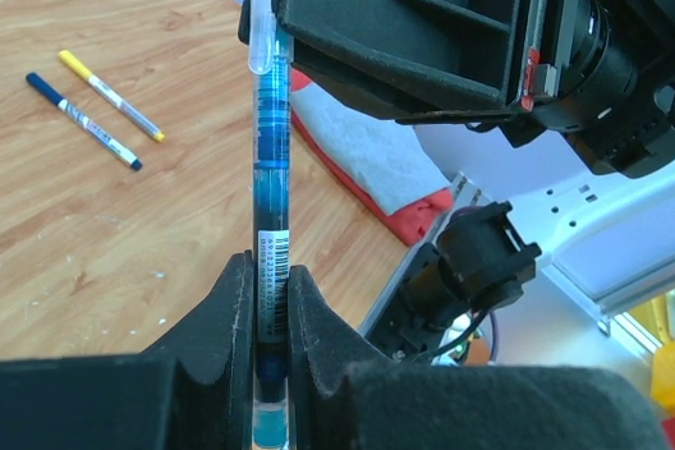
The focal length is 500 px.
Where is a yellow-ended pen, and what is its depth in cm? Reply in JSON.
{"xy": [67, 58], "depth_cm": 51.9}
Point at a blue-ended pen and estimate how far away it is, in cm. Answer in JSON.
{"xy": [32, 78], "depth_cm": 48.1}
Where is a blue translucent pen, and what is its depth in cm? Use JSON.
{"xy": [271, 45], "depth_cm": 12.4}
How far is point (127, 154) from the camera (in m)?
0.481
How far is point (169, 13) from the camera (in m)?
0.674
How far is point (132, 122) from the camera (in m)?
0.521
